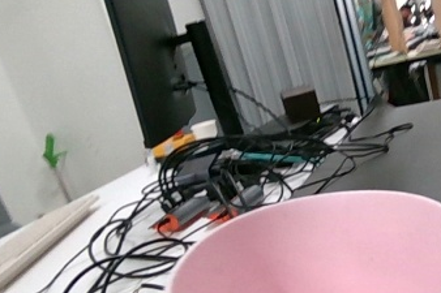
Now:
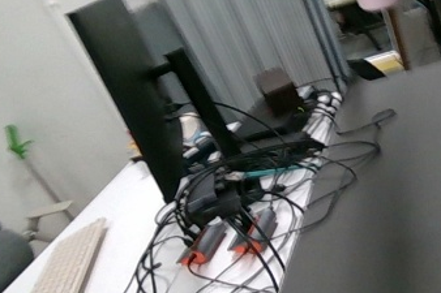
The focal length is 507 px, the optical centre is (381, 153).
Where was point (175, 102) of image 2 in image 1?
[189, 79]
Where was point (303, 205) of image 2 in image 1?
[294, 187]
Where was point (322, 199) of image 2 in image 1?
[315, 183]
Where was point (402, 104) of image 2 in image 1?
[422, 121]
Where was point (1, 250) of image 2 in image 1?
hidden
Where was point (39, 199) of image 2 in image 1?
hidden
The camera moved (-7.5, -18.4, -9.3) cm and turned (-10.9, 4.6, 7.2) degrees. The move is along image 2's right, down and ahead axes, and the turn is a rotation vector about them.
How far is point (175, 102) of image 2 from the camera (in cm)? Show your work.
In image 1: (189, 79)
Lens distortion: small
With the camera's turn undone = (189, 79) rotated by (10.9, -4.6, -7.2) degrees = (116, 2)
Disparity in y = 2 - 102 = -100 px
Pixels from centre = 2 - 153 = -151 px
Depth = (focal length * move down - pixels from centre * move ahead) / disparity = (507 * (-18.4) - (-151) * (-9.3)) / (-100) = (-9328.8 - 1404.3) / (-100) = -10733.1 / (-100) = 107.3 cm
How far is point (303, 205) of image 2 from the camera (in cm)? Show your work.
In image 1: (294, 187)
Lens distortion: small
With the camera's turn undone = (294, 187) rotated by (10.9, -4.6, -7.2) degrees = (250, 104)
Disparity in y = 104 - 205 = -101 px
Pixels from centre = 104 - 153 = -49 px
Depth = (focal length * move down - pixels from centre * move ahead) / disparity = (507 * (-18.4) - (-49) * (-9.3)) / (-101) = (-9328.8 - 455.7) / (-101) = -9784.5 / (-101) = 96.9 cm
